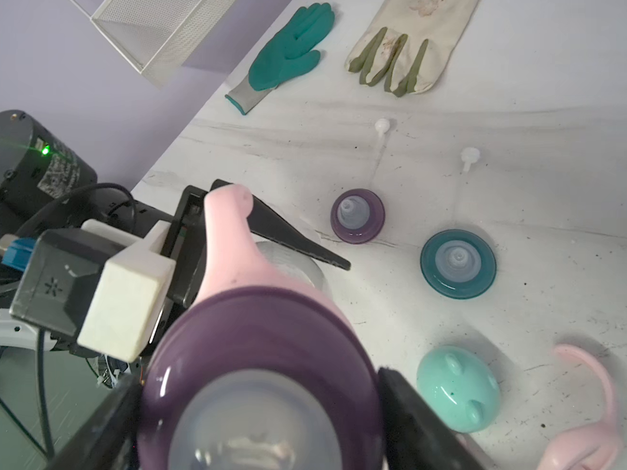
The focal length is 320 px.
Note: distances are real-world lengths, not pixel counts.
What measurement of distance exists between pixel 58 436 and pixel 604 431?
68.7 centimetres

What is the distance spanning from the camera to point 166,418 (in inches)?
2.96

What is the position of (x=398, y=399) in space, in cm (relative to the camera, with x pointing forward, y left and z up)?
(9.0, -2.0, -3.8)

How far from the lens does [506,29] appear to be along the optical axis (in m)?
0.443

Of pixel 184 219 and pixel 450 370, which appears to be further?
pixel 450 370

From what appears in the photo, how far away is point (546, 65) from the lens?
415 mm

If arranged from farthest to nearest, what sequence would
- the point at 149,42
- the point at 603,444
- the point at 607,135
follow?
1. the point at 149,42
2. the point at 607,135
3. the point at 603,444

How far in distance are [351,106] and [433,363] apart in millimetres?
335

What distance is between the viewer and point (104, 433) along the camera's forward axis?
0.232 ft

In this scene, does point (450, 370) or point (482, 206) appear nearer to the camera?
point (450, 370)

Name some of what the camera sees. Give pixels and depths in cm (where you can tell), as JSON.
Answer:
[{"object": "teal collar", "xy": [458, 263], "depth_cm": 35.7}, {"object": "purple nipple collar", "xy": [259, 324]}, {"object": "loose purple collar", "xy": [357, 217], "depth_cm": 40.6}]

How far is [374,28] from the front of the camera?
50.7cm

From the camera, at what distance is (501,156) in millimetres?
403

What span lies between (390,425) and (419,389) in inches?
10.44

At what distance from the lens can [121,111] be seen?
544mm

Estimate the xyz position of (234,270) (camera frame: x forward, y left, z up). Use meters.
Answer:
(0.102, 0.026, -0.010)

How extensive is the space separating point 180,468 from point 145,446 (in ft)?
0.040

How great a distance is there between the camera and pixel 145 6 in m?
0.455
